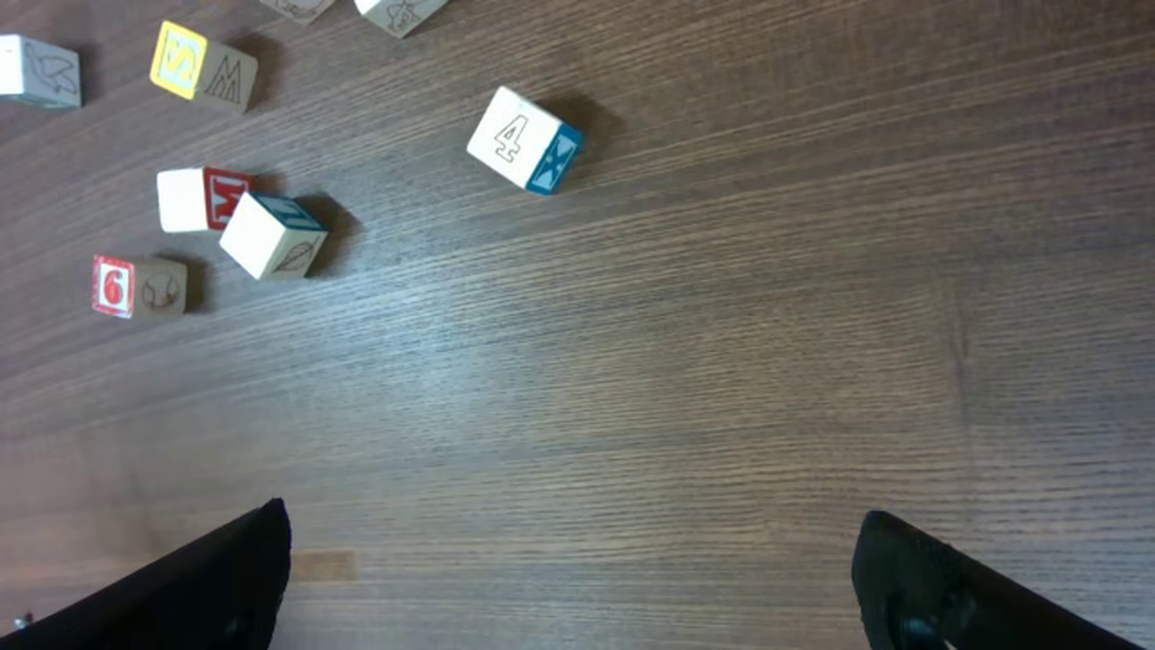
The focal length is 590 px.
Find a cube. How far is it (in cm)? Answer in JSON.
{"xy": [38, 64], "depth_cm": 31.6}
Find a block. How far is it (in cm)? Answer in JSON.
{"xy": [524, 143], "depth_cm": 22.9}
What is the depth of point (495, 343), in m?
0.273
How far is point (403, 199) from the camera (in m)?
0.281
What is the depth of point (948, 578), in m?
0.072
